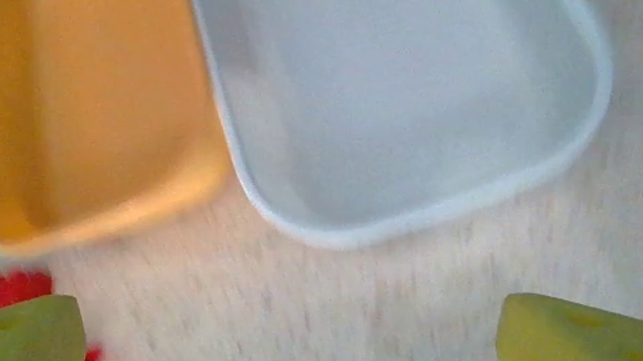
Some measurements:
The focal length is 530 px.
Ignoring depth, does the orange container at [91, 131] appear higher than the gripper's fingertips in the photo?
yes
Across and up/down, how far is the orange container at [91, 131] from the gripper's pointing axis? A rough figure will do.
left 5 inches / down 4 inches
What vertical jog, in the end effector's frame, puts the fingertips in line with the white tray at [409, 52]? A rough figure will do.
down 1 inch
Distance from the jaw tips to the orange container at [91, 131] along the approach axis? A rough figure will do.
approx. 10 inches
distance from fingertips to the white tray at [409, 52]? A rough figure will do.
approx. 9 inches
